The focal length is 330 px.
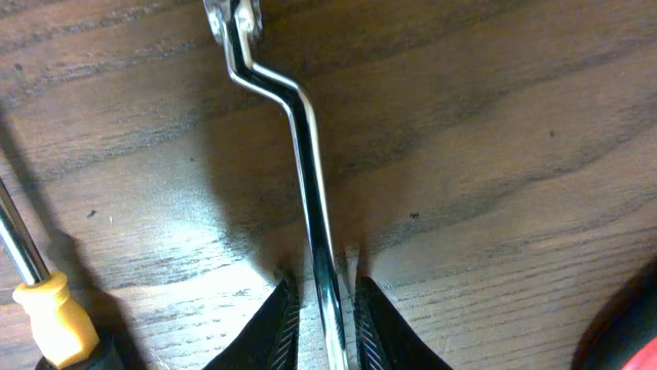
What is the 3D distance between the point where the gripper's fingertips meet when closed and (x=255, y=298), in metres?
0.020

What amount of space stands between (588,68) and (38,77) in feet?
0.400

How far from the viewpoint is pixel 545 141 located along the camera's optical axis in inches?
3.22

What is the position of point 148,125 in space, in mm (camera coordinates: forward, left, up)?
(76, 41, 13)

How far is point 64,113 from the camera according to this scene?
7.4 centimetres

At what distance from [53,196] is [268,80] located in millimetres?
61

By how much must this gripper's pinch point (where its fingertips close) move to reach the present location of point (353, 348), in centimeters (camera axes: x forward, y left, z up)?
(1.3, -0.9, -1.9)

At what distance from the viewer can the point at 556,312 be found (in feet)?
0.343

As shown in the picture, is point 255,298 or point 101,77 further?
point 255,298

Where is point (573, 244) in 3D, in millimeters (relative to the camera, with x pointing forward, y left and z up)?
(94, -71, -17)

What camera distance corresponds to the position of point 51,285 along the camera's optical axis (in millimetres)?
82

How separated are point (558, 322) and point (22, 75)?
160mm

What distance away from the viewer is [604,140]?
0.082 metres

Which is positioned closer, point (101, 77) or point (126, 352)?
point (101, 77)

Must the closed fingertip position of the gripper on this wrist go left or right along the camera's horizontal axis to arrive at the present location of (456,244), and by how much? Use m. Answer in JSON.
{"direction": "right", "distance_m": 0.037}

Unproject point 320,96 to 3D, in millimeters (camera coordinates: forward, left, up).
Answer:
(75, 1, 20)

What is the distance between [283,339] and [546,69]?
85mm

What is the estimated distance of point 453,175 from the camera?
3.32 inches

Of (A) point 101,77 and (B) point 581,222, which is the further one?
(B) point 581,222

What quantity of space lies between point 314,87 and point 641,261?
0.108 m

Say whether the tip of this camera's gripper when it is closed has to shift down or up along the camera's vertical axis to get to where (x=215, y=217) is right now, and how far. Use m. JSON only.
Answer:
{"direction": "up", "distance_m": 0.026}

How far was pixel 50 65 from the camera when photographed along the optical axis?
7.0 centimetres

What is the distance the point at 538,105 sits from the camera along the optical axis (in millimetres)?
78

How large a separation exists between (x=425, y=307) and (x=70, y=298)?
0.324 feet

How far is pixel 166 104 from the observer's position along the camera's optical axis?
74mm
